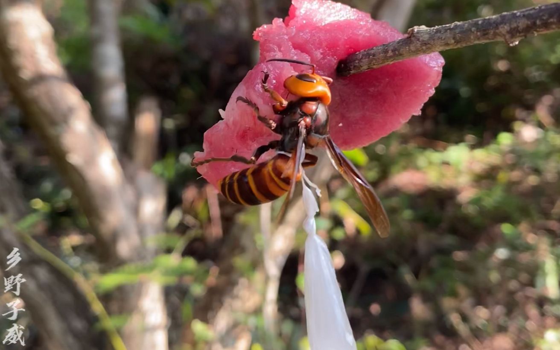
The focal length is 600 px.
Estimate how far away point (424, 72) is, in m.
0.161
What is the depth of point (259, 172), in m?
0.152
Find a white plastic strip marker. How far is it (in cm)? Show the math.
Location: (323, 289)
Edges: (303, 175), (333, 349)
Span in the image = √((333 - 303)² + (349 - 175)²) = 177 px
Real span ≈ 4.0 cm
Distance from the camera = focal length · real span / span in the image = 600 · 4.0 / 177 = 13.6 cm
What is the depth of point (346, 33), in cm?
16.0
